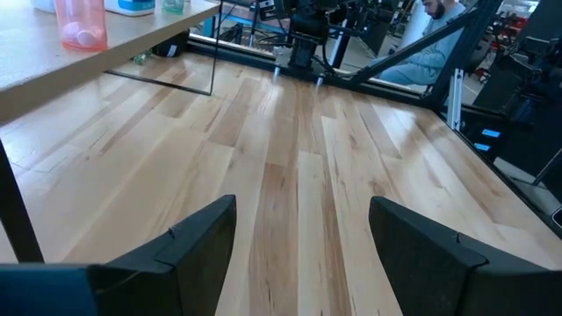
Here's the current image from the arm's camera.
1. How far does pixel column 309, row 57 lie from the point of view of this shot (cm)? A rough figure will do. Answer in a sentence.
The distance from the camera to pixel column 309, row 57 is 69 cm.
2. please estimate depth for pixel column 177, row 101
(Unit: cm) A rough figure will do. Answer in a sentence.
Pixel column 177, row 101 has a depth from the camera of 46 cm.
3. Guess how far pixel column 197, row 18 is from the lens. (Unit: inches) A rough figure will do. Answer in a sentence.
The z-distance from the camera to pixel column 197, row 18 is 13 in.
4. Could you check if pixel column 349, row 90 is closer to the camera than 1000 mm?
Yes
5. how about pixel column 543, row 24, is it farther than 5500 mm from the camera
No
